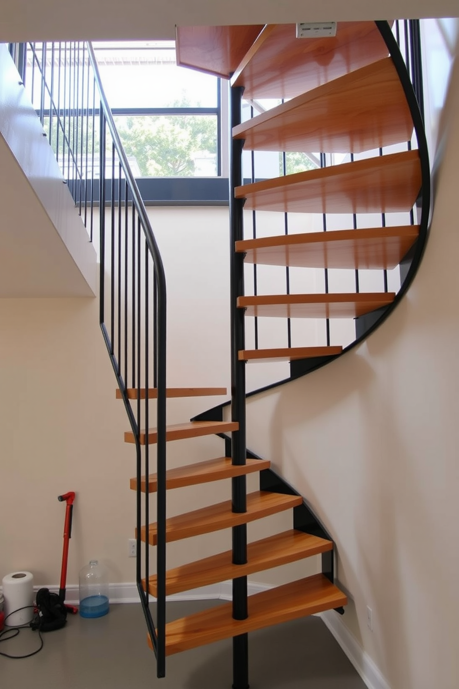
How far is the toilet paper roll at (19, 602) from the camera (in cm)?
295.5
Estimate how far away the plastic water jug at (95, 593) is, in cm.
312.7
